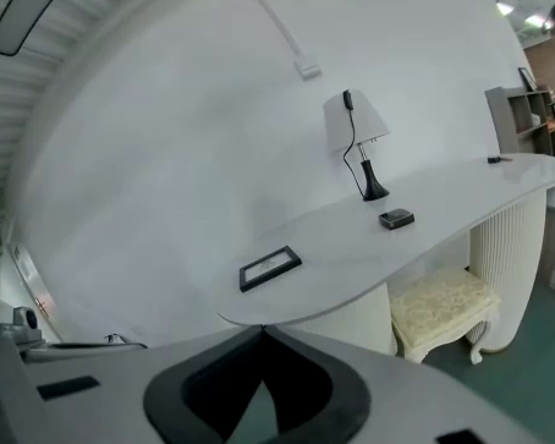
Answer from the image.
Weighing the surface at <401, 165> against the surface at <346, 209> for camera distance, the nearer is the surface at <346, 209>.
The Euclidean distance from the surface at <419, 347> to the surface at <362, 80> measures 1037 mm.
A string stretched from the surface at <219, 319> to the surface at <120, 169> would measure 1041 mm.
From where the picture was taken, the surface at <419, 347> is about 395 mm away.
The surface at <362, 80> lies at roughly 691 mm from the camera.
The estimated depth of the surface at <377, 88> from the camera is 695 mm.
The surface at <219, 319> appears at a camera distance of 994 mm.
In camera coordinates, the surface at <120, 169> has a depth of 808 mm.
